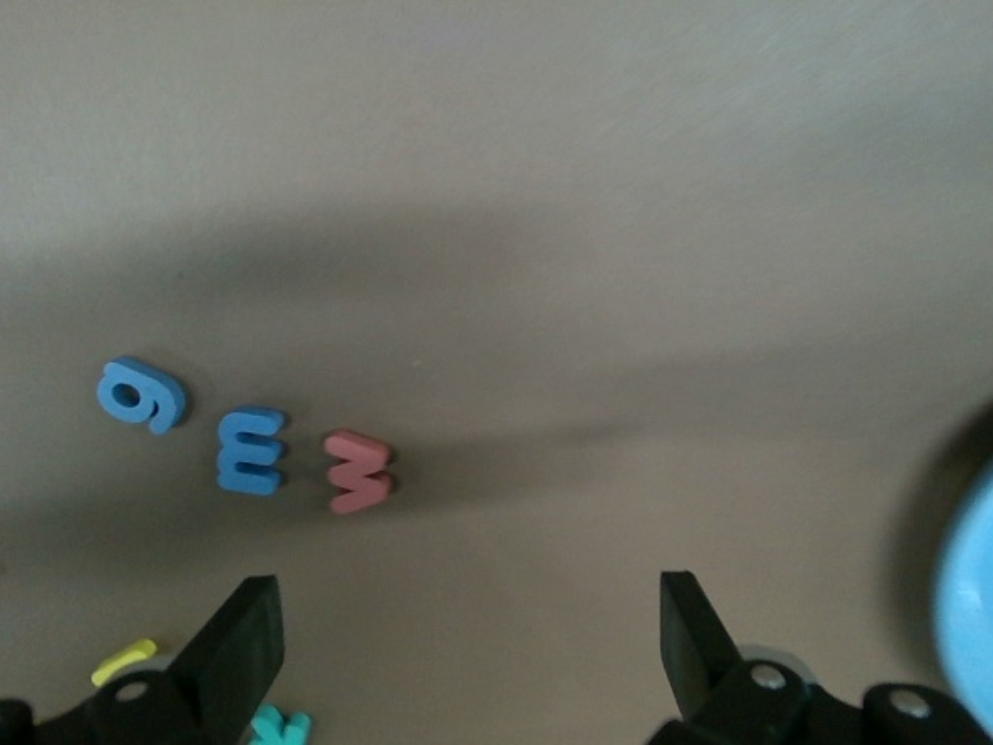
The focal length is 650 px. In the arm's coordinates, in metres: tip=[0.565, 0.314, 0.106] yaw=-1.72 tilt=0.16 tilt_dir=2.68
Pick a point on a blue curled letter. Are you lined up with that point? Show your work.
Blue curled letter: at (135, 391)
Spot straight below the gripper: (498, 421)
Gap right in the picture ≈ -0.155 m
Gap up in the picture ≈ 0.013 m
Picture right, in the arm's axes = (cos(yaw), sin(yaw)) = (cos(-1.72), sin(-1.72)) = (-0.149, -0.989)
Picture up, in the arm's axes = (-sin(yaw), cos(yaw)) = (0.989, -0.149)
Move = gap right * picture right + gap up * picture up = -0.155 * (-0.149, -0.989) + 0.013 * (0.989, -0.149) = (0.036, 0.151) m
Goal = tip + move = (0.565, 0.314) + (0.036, 0.151) = (0.601, 0.465) m
Distance to move = sqrt(0.036^2 + 0.151^2) = 0.155 m
Lined up (within 0.02 m)? 0.155 >= 0.02, so no
